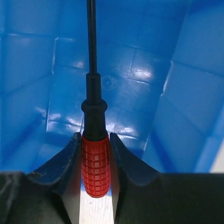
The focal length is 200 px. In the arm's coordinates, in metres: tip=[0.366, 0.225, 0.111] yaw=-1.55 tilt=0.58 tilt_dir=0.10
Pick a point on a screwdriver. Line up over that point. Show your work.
Screwdriver: pixel (95, 163)
Spot straight below the gripper: (97, 137)
Offset right in the image ≈ 0.001 m
Offset up in the image ≈ -0.010 m
Image right, in the arm's axes = (cos(yaw), sin(yaw)) = (cos(-1.55), sin(-1.55)) = (0.021, -1.000)
Image up, in the arm's axes = (-sin(yaw), cos(yaw)) = (1.000, 0.021)
Move = offset right · image right + offset up · image up = 0.001 · (0.021, -1.000) + (-0.010) · (1.000, 0.021) = (-0.010, -0.001) m
Target = tip + move = (0.366, 0.225) + (-0.010, -0.001) = (0.356, 0.224) m
Length of the move = √((-0.010)² + (-0.001)²) = 0.010 m
Lined up already (within 0.02 m)? 0.010 < 0.02, so yes
